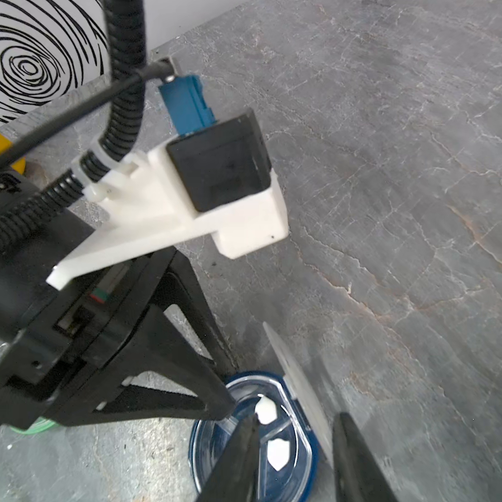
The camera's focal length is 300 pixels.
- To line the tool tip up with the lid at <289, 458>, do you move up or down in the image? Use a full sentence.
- To line up on the lid at <289, 458>, the camera view shows the gripper should go down.
